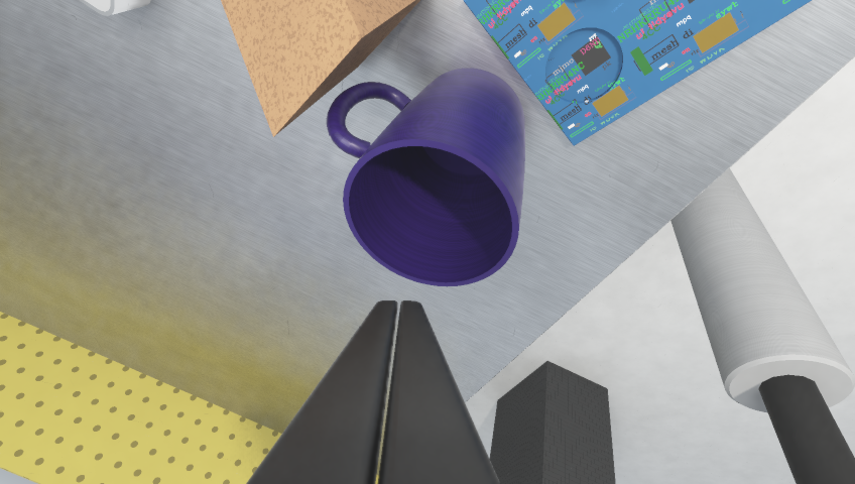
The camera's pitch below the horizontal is 47 deg.
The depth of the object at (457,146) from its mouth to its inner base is 0.112m.
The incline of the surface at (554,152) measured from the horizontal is 0 deg.
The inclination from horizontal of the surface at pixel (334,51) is 35 deg.
